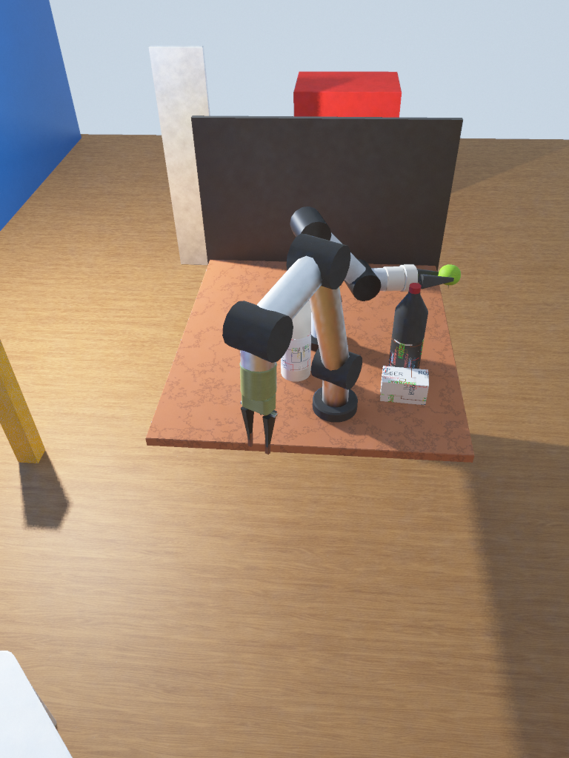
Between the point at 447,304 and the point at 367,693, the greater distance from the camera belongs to the point at 447,304.
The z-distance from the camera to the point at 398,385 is 1.63 metres.
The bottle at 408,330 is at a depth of 1.60 metres.
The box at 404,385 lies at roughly 1.63 metres from the camera.
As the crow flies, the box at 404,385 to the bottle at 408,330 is 0.15 metres.
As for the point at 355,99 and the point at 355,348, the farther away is the point at 355,99.
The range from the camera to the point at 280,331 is 1.13 metres.
